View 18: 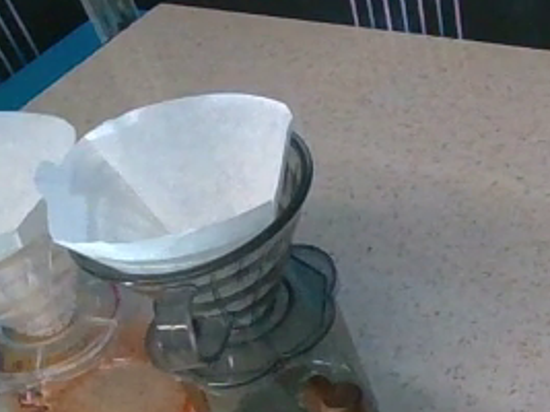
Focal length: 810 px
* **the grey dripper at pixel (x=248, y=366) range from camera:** 350 millimetres
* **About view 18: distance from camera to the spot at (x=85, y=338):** 420 millimetres
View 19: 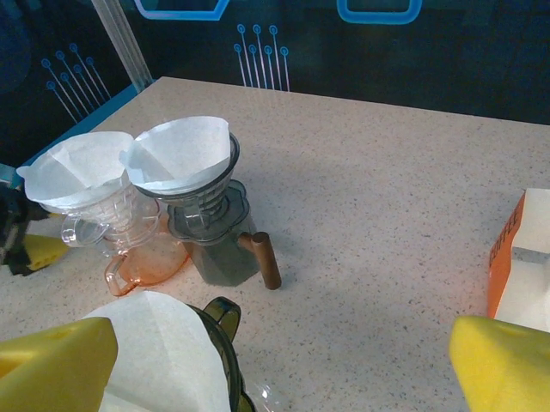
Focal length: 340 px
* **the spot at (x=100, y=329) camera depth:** 87 millimetres
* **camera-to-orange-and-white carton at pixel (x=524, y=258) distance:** 385 millimetres
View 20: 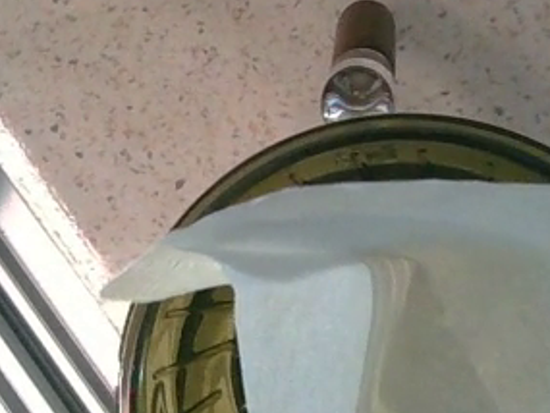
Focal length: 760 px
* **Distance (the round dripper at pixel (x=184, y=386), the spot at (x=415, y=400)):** 49 millimetres
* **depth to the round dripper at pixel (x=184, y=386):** 163 millimetres
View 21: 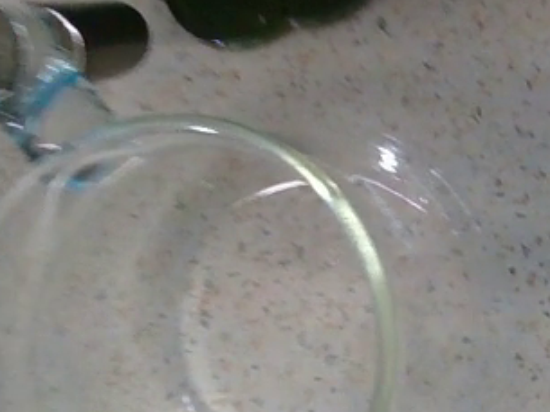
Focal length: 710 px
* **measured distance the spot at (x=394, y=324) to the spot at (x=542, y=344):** 43 millimetres
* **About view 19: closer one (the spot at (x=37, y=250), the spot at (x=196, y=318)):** the spot at (x=196, y=318)
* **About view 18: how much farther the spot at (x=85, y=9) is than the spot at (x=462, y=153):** 374 millimetres
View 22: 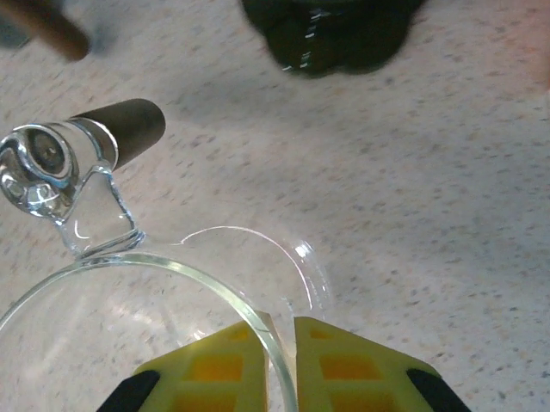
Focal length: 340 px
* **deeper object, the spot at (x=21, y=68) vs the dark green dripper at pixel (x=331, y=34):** the spot at (x=21, y=68)
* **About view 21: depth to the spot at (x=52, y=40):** 136 millimetres
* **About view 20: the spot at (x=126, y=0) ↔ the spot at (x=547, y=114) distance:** 185 millimetres
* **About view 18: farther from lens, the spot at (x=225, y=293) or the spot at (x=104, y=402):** the spot at (x=104, y=402)
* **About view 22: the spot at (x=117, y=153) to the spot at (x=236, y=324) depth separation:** 30 millimetres
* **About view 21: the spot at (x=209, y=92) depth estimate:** 236 millimetres
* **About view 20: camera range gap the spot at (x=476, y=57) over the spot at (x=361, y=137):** 158 millimetres
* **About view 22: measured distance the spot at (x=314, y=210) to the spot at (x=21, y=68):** 200 millimetres
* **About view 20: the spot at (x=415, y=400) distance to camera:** 156 millimetres
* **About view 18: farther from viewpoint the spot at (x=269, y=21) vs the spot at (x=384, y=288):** the spot at (x=269, y=21)
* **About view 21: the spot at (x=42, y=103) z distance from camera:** 134 millimetres
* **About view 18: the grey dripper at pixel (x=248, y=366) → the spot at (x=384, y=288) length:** 187 millimetres
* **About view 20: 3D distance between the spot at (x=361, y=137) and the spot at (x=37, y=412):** 248 millimetres
